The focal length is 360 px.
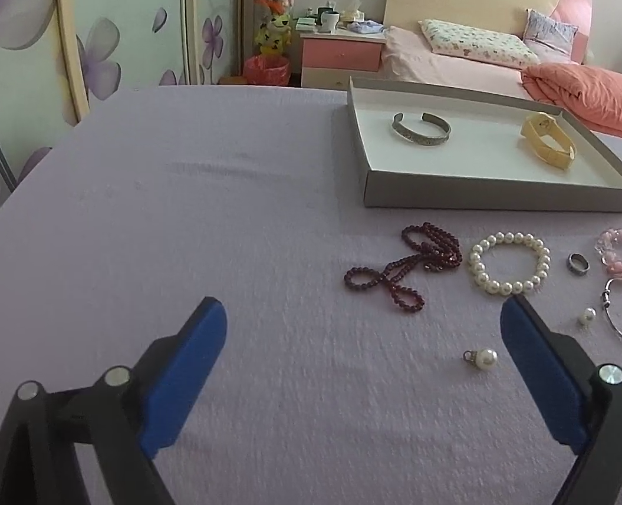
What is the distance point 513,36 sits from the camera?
66.52 inches

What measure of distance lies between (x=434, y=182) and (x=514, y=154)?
172mm

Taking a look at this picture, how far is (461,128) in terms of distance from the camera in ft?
1.267

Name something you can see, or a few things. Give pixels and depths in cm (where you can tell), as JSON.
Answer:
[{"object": "dark red bead strand", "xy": [446, 253]}, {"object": "silver cuff", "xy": [421, 129], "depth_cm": 37.6}, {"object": "lilac tablecloth", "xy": [190, 233], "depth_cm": 26.1}, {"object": "white pearl bracelet", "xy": [509, 264]}, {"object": "metal ring", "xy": [579, 262]}, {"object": "grey tray", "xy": [502, 197], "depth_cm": 27.3}]

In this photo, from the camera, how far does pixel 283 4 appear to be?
169.5 centimetres

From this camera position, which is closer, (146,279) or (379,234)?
(146,279)

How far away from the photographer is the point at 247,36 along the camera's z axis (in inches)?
75.22

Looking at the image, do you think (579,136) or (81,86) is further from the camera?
(81,86)

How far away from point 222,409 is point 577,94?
1447 millimetres

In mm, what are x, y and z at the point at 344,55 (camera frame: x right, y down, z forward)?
(156, -1063, 1755)

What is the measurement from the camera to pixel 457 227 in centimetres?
27.2

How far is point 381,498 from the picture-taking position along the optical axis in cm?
14.3

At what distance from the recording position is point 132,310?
213mm

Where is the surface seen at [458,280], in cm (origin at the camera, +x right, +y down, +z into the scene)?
(10.1, 2.1, 23.5)

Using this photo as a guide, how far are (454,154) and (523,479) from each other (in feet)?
1.015

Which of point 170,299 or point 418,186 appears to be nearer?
point 170,299

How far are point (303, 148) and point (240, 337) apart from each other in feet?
0.674

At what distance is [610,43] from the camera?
1.670 m
